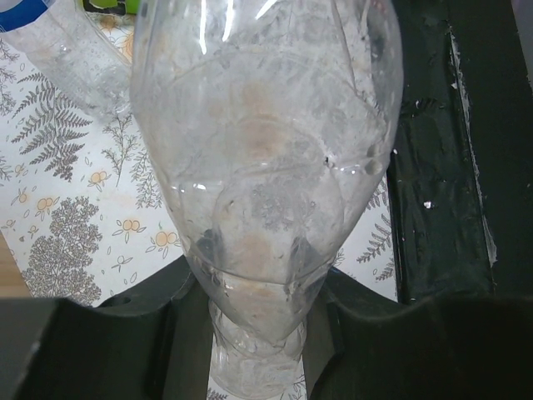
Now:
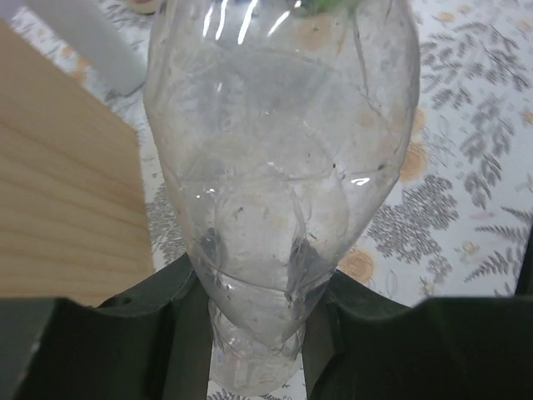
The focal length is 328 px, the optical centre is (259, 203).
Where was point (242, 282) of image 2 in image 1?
moved
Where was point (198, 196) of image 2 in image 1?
moved
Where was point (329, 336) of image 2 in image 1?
on the gripper
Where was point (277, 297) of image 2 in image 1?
moved
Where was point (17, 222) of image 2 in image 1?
out of view
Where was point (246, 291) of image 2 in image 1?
moved
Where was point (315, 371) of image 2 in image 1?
on the gripper
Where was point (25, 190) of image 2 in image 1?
out of view
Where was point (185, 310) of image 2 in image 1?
on the gripper
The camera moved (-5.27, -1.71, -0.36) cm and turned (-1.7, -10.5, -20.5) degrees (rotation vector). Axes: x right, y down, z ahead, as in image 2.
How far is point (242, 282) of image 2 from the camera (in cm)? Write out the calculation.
Same point in image 1: it moved, so can't triangulate
Depth by eye: about 7.4 cm
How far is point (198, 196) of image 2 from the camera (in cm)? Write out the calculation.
Same point in image 1: it moved, so can't triangulate
Depth by eye: about 6.6 cm
